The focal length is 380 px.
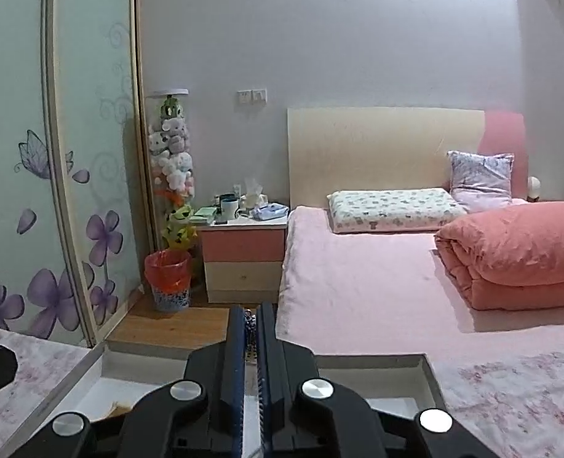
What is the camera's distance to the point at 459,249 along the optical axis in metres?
1.23

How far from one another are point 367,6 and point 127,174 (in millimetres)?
1674

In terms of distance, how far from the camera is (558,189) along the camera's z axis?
6.634ft

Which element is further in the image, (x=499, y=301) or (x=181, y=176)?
(x=181, y=176)

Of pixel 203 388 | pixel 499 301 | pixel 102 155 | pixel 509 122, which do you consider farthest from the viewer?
pixel 509 122

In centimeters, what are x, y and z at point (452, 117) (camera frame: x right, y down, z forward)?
(97.8, -61.8, 193.5)

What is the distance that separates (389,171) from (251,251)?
34.18 inches

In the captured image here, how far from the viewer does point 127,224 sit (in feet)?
6.50

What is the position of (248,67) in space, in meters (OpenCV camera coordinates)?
(-0.180, -0.910, 2.009)

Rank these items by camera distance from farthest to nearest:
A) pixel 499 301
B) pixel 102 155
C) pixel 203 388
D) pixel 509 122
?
pixel 509 122 > pixel 102 155 > pixel 499 301 > pixel 203 388

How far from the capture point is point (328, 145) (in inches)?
79.93

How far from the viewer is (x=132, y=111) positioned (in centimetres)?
201.6

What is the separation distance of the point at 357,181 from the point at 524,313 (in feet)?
4.12

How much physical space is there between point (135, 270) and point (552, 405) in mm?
2114

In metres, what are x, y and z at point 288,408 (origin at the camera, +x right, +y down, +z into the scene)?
(0.002, 0.039, 0.077)

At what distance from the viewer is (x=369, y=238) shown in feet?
5.34

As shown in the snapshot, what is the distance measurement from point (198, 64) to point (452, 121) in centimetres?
149.2

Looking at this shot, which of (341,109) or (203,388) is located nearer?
(203,388)

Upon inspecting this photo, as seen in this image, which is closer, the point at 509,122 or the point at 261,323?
the point at 261,323

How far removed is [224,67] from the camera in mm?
2017

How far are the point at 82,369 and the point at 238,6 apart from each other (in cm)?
214.1

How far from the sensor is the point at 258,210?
200.3 centimetres

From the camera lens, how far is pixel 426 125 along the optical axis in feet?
6.42
